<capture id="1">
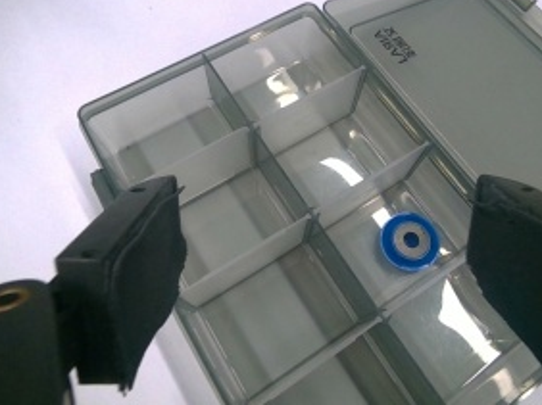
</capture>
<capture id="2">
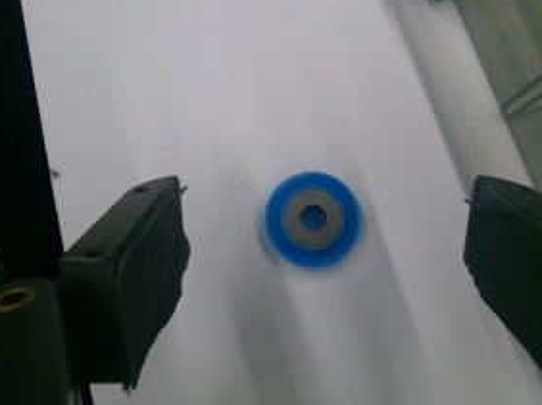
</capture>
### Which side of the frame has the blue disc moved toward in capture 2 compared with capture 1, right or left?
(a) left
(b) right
(a)

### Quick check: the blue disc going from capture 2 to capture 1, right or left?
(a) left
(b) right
(b)

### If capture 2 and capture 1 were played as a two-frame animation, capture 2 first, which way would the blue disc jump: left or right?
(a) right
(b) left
(a)

